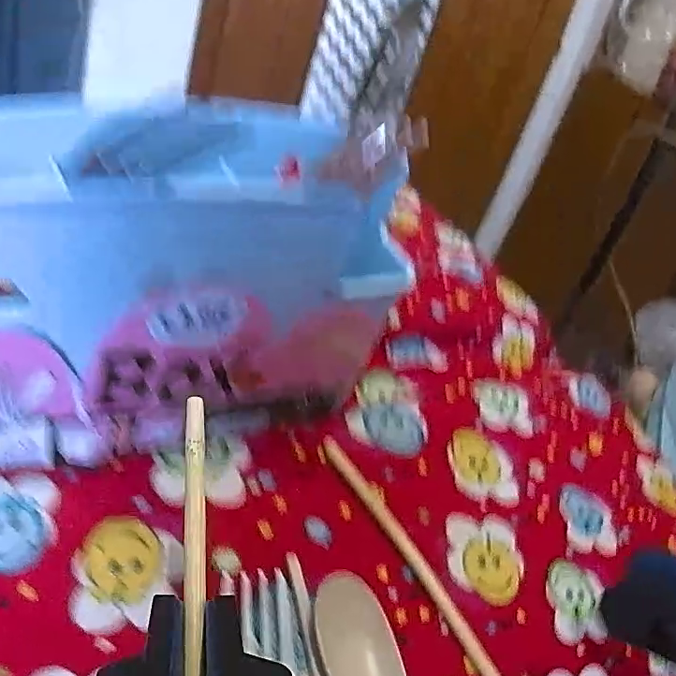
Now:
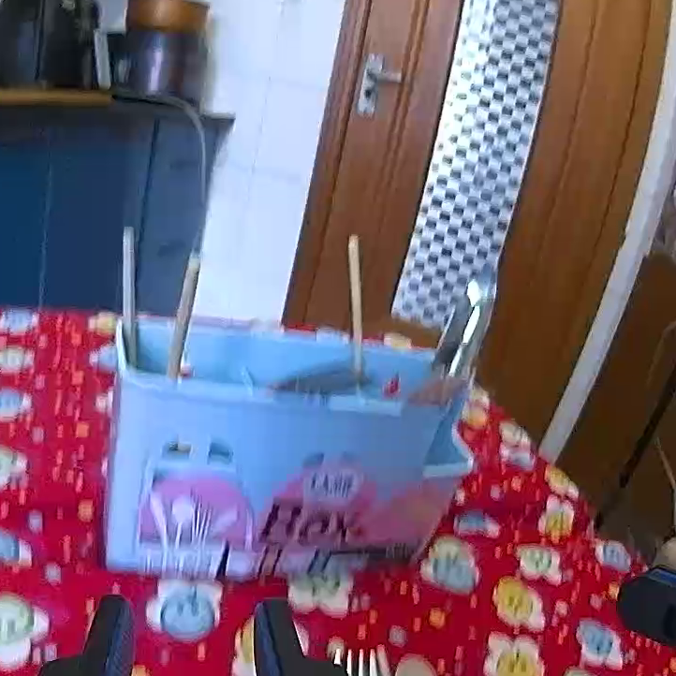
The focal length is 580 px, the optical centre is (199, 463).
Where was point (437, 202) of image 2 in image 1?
[348, 6]
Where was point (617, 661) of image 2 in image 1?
[610, 544]
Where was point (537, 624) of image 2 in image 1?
[509, 495]
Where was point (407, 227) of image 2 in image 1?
[313, 33]
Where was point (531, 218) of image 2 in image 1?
[455, 23]
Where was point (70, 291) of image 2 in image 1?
out of view
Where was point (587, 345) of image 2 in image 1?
[517, 155]
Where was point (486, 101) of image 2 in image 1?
out of view
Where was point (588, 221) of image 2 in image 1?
[519, 29]
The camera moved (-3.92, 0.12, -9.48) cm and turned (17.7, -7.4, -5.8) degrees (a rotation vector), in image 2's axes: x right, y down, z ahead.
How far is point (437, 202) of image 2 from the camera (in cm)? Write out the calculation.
Match in image 1: (348, 6)
Lens distortion: too large to triangulate
Depth by eye ≈ 134.9 cm
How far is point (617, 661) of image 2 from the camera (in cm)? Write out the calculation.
Match in image 1: (610, 544)
Lens distortion: too large to triangulate
Depth by eye ≈ 26.4 cm
